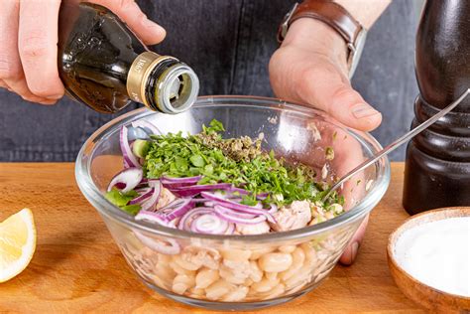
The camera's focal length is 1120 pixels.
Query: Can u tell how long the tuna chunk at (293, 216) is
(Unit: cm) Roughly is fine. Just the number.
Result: 3
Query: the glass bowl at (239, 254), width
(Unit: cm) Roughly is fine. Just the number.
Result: 21
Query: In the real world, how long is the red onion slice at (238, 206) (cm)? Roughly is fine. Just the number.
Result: 6
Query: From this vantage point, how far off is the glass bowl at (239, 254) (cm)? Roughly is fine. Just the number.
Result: 77
